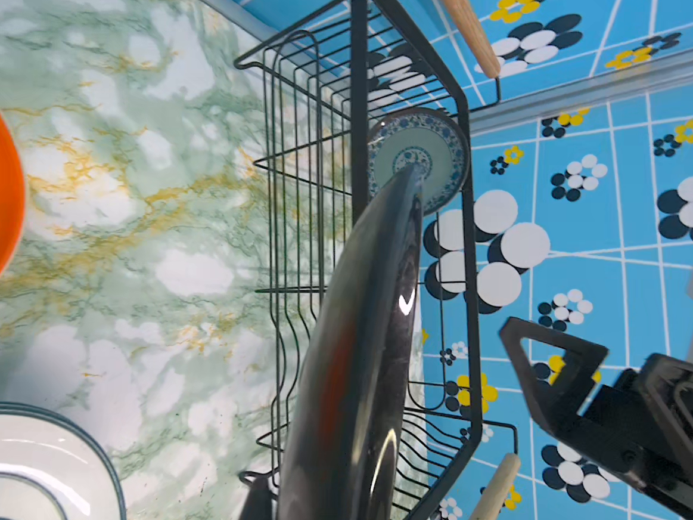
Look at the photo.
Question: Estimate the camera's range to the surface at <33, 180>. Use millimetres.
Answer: Estimated at 234 millimetres.

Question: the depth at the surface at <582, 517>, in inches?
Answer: Approximately 30.0 inches.

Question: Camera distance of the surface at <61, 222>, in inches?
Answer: Roughly 9.7 inches from the viewpoint.

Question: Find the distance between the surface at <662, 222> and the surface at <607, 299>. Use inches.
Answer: Roughly 5.2 inches in a straight line.

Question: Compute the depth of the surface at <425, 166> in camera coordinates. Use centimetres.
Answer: It's 59.6 centimetres away.

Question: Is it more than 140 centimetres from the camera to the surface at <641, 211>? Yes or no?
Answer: No

